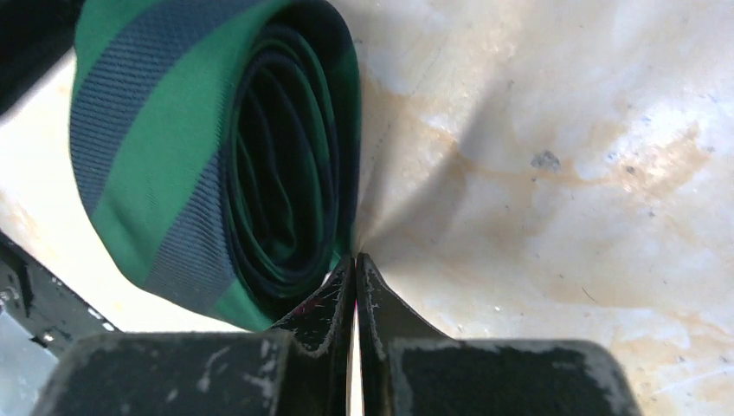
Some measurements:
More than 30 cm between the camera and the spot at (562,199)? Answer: no
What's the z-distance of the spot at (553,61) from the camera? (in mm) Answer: 97 mm
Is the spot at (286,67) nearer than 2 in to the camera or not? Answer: no
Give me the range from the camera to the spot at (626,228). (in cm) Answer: 10.4 cm
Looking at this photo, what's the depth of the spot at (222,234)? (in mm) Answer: 87 mm
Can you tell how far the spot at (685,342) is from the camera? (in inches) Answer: 4.3 in
